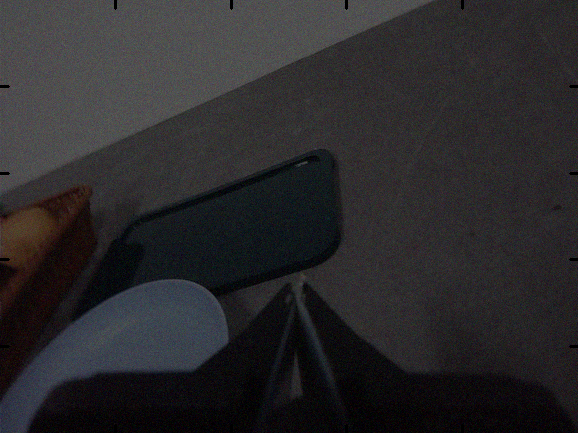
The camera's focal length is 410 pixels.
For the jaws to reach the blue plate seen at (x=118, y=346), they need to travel 14.5 cm left, 15.0 cm down and 15.9 cm forward.
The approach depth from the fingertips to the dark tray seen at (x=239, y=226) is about 24.5 cm.
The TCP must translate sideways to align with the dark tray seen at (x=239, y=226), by 5.4 cm left.
